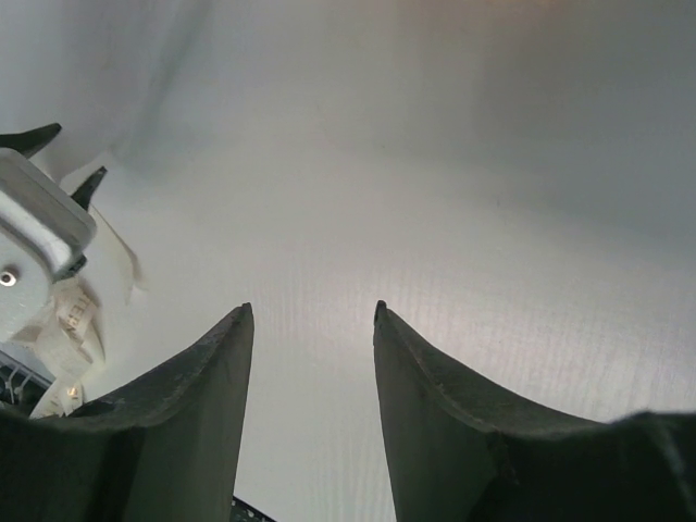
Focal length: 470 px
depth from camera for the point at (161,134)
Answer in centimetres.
27.1 centimetres.
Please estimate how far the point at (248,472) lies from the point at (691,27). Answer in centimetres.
32.0 centimetres.
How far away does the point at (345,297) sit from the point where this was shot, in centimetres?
23.2 centimetres.
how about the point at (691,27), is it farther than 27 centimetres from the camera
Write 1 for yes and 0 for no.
0
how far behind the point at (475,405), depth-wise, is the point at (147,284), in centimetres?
24.2 centimetres.
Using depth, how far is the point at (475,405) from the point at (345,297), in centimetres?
15.7 centimetres.
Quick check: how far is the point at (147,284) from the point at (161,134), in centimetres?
10.7 centimetres.
